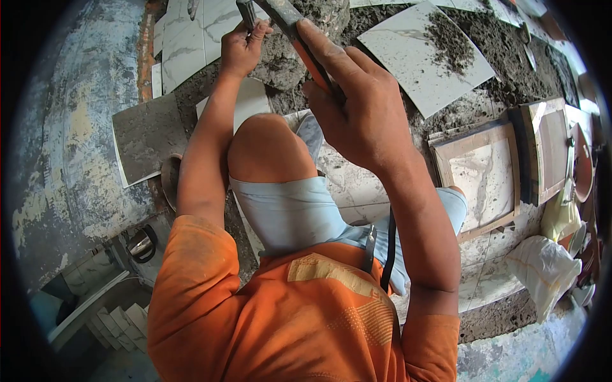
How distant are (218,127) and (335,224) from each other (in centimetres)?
32.5

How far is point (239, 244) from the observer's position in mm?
1056

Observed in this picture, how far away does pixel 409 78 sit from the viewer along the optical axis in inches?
20.89

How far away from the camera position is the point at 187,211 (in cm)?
26.0

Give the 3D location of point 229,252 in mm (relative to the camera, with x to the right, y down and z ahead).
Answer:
(-125, 89, 273)

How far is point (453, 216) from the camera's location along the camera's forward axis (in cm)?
45.1

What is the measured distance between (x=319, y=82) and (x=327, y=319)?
0.897 feet

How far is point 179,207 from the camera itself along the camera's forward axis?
267 mm

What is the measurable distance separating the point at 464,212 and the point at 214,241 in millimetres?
647

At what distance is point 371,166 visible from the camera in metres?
0.179

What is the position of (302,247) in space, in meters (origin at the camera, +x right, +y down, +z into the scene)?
(-0.019, 0.112, 0.405)

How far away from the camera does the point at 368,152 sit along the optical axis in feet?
0.538

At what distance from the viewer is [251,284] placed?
0.294m

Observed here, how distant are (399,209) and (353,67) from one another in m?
0.153

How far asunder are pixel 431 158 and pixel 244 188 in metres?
0.639

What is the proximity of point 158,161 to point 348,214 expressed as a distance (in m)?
1.000

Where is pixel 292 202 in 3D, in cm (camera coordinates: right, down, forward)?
(-2.9, 1.3, 31.5)

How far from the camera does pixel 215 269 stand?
228 millimetres
